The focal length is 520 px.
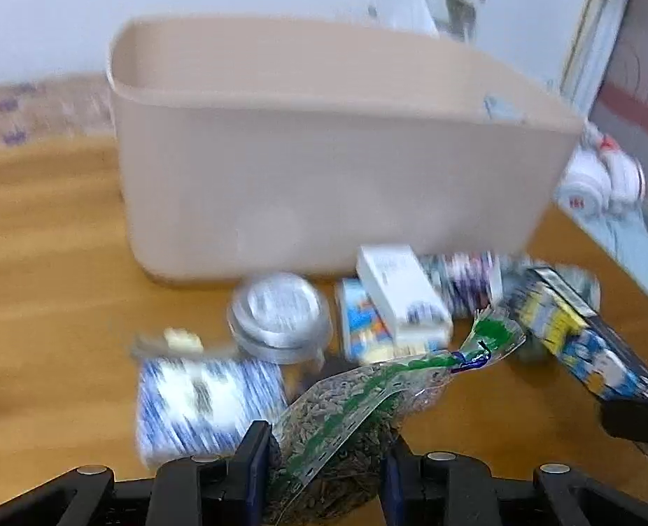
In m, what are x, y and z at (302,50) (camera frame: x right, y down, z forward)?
(-0.017, -0.176, 0.407)

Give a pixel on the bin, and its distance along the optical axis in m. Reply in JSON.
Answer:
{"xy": [325, 159], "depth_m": 0.249}

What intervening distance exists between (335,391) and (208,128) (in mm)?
140

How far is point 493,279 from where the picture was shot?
0.293 m

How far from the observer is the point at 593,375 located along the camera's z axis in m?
0.201

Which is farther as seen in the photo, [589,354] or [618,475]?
[618,475]

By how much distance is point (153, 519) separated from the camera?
7.4 centimetres

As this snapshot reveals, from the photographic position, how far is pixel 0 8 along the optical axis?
19.15 inches

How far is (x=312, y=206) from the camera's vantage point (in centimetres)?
26.9

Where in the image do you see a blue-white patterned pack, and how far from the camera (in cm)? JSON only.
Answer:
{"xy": [206, 404], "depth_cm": 20.5}

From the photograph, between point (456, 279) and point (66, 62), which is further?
point (66, 62)

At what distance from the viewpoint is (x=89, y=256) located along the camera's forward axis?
0.996ft

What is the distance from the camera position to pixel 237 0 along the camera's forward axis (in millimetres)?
596

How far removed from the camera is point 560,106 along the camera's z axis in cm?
33.2

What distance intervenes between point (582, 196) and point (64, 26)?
67.0 centimetres

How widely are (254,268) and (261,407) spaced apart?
0.100 metres

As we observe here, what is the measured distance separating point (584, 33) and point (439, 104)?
0.518 meters

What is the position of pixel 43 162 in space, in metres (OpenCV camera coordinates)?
(-0.236, -0.090, 0.392)

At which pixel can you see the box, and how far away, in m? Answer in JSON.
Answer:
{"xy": [584, 341], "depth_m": 0.206}

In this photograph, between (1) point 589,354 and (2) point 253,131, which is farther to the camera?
(2) point 253,131
